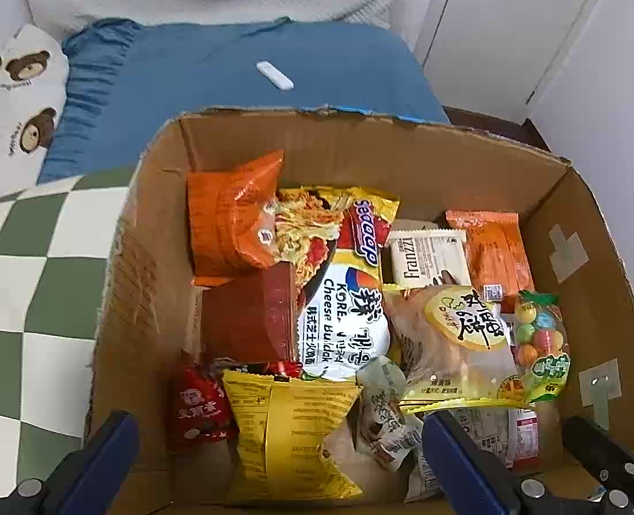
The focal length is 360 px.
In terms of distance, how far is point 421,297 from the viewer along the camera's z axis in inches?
8.48

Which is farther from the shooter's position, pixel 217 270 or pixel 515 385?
pixel 217 270

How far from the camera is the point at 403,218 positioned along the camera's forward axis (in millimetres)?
320

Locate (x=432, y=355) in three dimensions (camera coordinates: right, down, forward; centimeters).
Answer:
(6.3, 5.0, 17.8)

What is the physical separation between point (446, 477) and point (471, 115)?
7.180 ft

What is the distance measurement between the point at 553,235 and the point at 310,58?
1031 mm

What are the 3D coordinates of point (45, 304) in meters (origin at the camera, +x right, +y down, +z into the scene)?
(-0.224, 0.031, 0.229)

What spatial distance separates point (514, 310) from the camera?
26.4cm

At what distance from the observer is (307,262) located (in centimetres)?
23.6

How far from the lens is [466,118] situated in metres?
1.825

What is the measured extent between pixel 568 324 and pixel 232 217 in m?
0.289

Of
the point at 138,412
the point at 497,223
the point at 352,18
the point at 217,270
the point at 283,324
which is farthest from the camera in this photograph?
the point at 352,18

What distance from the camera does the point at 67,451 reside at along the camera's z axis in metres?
0.181

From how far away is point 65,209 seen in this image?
276 millimetres

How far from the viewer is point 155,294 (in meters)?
0.197

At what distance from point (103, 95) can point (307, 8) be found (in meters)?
0.840

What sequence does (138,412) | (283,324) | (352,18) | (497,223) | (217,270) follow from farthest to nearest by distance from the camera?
(352,18), (497,223), (217,270), (283,324), (138,412)

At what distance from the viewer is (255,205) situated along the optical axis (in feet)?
0.755

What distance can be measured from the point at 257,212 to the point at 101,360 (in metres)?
0.138

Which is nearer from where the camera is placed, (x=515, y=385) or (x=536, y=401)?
(x=515, y=385)

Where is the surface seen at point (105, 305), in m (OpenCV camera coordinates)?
(-0.099, 0.020, 0.143)

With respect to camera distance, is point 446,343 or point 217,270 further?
point 217,270

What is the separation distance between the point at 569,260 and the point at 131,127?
98.3 cm
